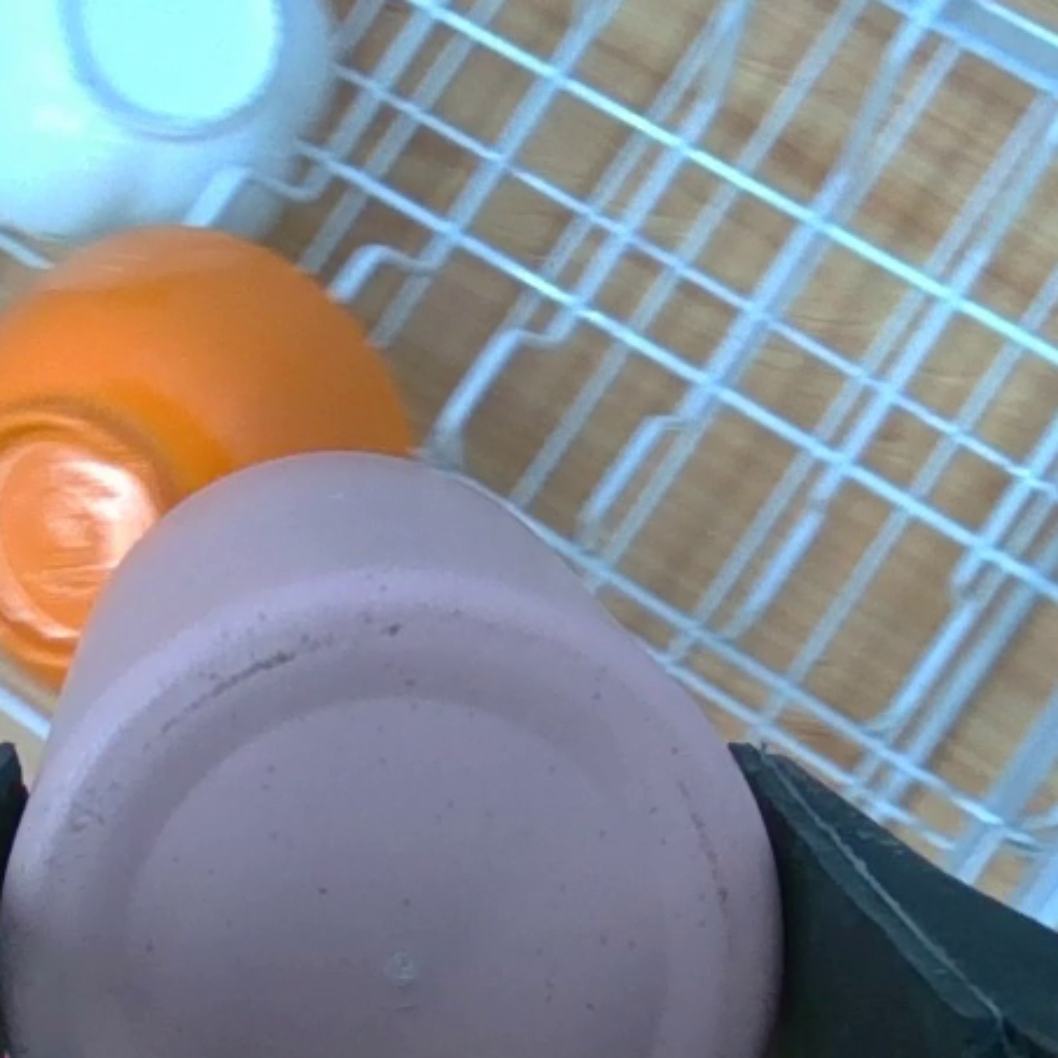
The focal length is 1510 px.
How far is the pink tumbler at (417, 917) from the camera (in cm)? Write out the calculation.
True size ≈ 5.8 cm
Edge pixels: (34, 797), (770, 1028)
Size in pixels = √((770 - 34)² + (1028 - 797)²) = 771 px
Distance = focal length · true size / size in pixels = 1510 · 5.8 / 771 = 11.4 cm
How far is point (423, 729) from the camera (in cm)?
11.2
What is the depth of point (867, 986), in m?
0.09
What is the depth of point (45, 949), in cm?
11.4
